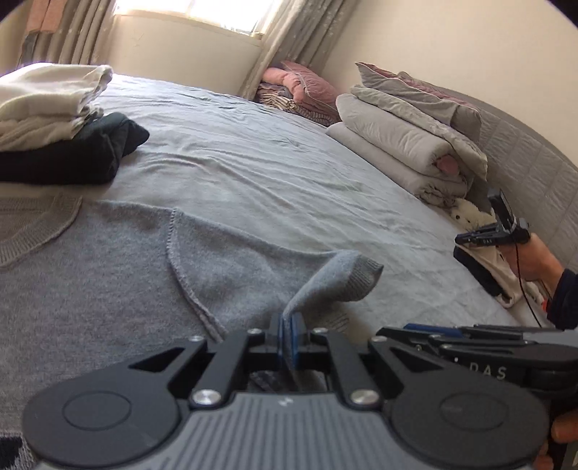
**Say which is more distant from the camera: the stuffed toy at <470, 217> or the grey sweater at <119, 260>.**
the stuffed toy

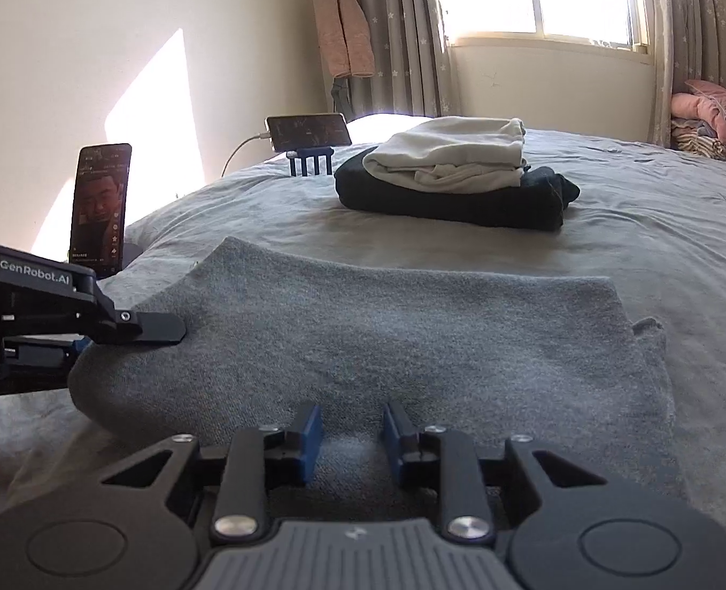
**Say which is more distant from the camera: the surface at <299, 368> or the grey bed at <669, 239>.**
the grey bed at <669, 239>

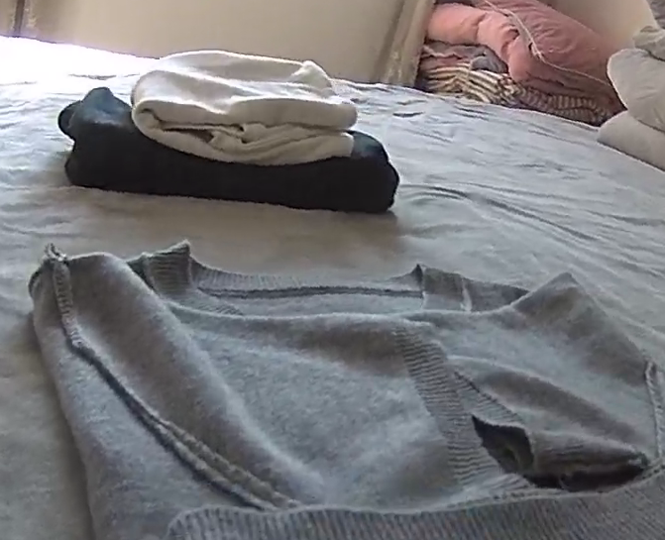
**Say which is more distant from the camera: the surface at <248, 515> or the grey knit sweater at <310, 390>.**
the grey knit sweater at <310, 390>

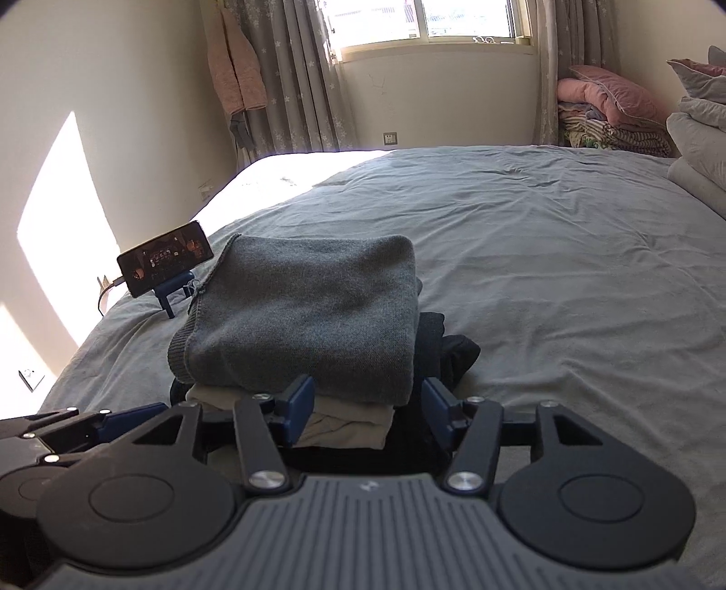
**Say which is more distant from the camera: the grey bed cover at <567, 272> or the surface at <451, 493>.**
the grey bed cover at <567, 272>

